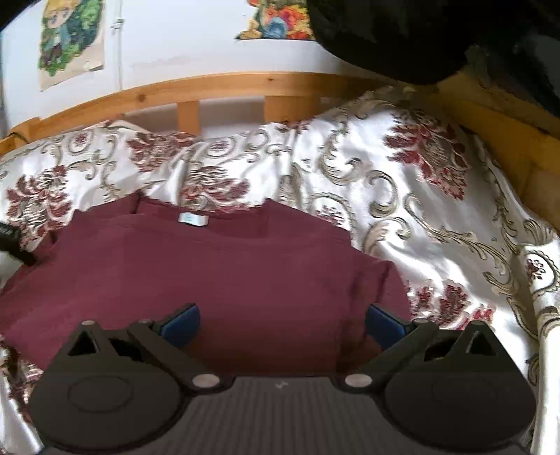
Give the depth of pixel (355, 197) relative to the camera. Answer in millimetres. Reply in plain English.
Looking through the camera, pixel (355, 197) is about 319 millimetres away.
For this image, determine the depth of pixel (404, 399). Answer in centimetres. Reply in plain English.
From the viewpoint of this photo, pixel (404, 399) is 4.6 centimetres away.
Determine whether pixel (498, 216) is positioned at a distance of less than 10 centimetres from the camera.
nope
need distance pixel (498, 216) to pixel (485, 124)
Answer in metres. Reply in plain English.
A straight line from pixel (498, 216) to pixel (485, 124) would be 0.184 metres long.
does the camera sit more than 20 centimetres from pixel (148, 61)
yep
